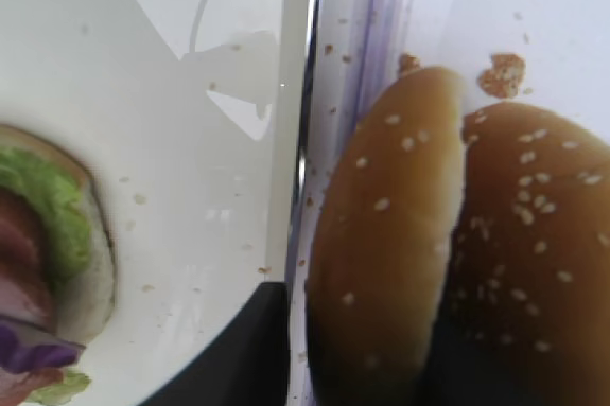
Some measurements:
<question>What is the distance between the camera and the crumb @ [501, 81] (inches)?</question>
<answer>Approximately 6.4 inches</answer>
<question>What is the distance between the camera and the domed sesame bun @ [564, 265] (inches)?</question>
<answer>Approximately 3.7 inches</answer>
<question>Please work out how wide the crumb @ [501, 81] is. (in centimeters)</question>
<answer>Approximately 1.2 centimeters</answer>
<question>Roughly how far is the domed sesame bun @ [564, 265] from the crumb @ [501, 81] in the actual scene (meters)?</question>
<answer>Approximately 0.084 meters</answer>
